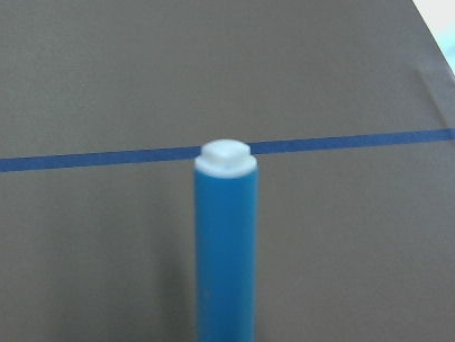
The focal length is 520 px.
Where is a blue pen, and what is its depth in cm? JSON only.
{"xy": [227, 171], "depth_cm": 16.2}
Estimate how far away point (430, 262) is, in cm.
34.1
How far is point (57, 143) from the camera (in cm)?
35.6
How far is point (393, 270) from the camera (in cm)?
33.5
